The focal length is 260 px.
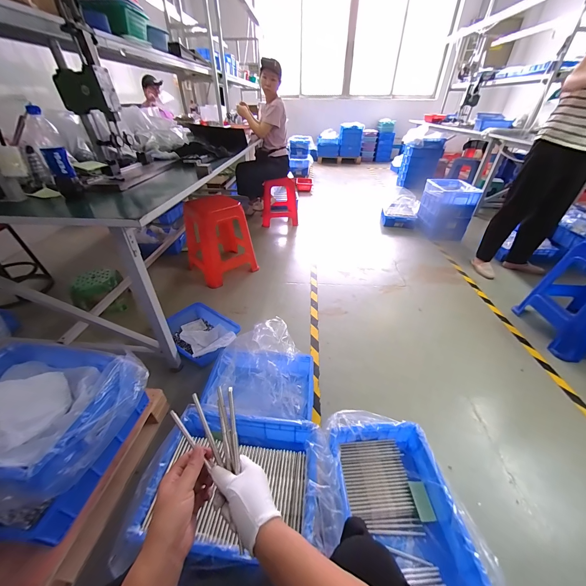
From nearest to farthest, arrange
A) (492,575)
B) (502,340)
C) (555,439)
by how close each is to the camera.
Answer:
(492,575), (555,439), (502,340)

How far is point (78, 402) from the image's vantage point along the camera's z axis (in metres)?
0.668

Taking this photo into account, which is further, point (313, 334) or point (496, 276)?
point (496, 276)

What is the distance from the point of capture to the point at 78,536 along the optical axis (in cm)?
66.0

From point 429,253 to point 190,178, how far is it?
67.98 inches

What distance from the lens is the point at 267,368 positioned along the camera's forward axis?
39.11 inches

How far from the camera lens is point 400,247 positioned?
230.0 cm

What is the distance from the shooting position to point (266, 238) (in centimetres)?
234.7

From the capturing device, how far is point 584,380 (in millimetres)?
1169

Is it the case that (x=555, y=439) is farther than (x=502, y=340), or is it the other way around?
(x=502, y=340)

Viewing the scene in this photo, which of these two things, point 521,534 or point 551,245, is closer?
point 521,534

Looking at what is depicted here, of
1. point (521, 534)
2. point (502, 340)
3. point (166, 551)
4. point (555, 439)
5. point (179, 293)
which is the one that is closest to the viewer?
point (166, 551)

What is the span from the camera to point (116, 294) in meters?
1.383

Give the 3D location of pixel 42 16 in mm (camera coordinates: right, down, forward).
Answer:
(-716, -790, 733)

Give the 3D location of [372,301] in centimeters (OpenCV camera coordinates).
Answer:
(48.3, 5.2, 156.5)

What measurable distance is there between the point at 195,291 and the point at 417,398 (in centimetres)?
138.0

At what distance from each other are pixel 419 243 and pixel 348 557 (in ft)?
7.132

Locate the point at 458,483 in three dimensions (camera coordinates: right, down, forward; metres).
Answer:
(0.599, 0.690, 0.930)

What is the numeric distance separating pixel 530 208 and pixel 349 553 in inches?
82.18

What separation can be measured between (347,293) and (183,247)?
1.323 m

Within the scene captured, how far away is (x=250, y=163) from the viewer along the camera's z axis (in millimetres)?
2230

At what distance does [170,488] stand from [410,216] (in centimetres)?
265.9

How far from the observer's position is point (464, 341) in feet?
4.359
